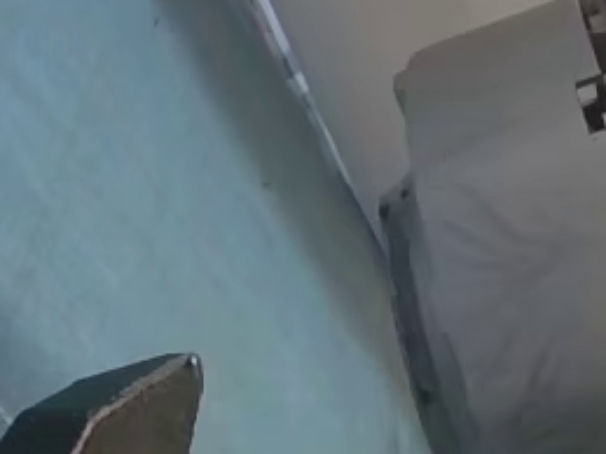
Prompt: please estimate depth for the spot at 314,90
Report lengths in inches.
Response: 27.5 inches.

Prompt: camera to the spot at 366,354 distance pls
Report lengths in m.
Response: 0.601 metres.

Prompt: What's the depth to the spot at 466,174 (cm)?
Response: 10.2 centimetres.

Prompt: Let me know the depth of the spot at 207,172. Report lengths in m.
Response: 0.435 metres.

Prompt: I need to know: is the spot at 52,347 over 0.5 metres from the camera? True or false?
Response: False.

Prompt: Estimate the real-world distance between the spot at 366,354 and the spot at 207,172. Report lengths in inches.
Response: 8.5 inches.

